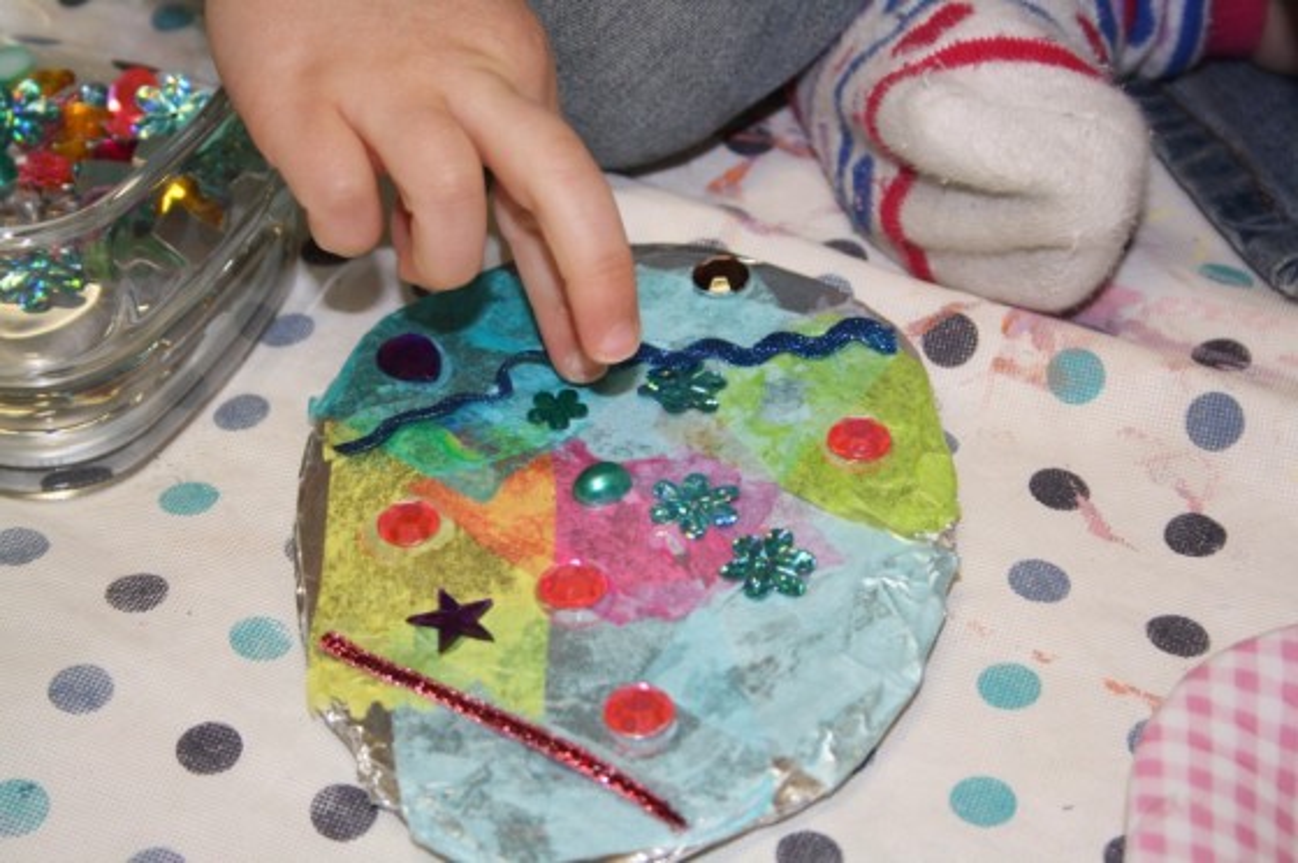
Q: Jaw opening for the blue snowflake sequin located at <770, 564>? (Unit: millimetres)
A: around 18 mm
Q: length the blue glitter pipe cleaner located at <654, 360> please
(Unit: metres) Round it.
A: around 0.12 m
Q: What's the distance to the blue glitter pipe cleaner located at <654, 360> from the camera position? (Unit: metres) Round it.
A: around 0.54 m
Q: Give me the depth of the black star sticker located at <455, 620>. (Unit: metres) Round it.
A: around 0.49 m
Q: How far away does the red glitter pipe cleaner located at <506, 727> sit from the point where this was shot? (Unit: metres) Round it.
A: around 0.48 m
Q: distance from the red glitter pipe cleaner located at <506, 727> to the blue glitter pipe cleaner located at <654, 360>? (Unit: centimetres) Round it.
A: around 10 cm
